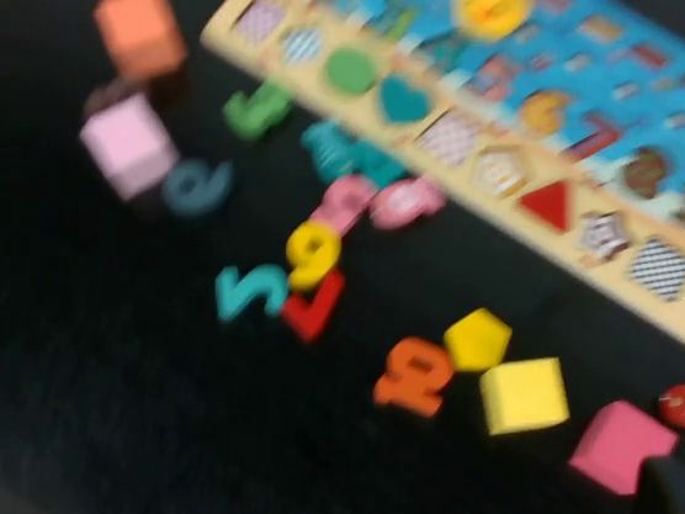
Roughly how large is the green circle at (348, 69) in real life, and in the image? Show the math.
True size ≈ 3.8 cm
Edges: (329, 56), (373, 86)
Apparent size = √((373 - 329)² + (86 - 56)²) = 53 px
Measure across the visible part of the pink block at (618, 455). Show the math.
True size ≈ 4.9 cm
Edges: (601, 483), (645, 415)
Apparent size = √((645 - 601)² + (483 - 415)²) = 81 px
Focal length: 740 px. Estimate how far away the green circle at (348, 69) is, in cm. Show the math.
Distance = focal length × true size / apparent size = 740 × 3.8 / 53 = 53.1 cm
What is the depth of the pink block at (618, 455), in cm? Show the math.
Distance = focal length × true size / apparent size = 740 × 4.9 / 81 = 44.8 cm
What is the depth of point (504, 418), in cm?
44.1
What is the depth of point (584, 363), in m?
0.488
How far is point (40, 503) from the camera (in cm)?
42.6
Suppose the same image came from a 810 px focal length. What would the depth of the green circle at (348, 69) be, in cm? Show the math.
Distance = focal length × true size / apparent size = 810 × 3.8 / 53 = 58.1 cm
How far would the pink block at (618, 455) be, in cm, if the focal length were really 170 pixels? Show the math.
Distance = focal length × true size / apparent size = 170 × 4.9 / 81 = 10.3 cm
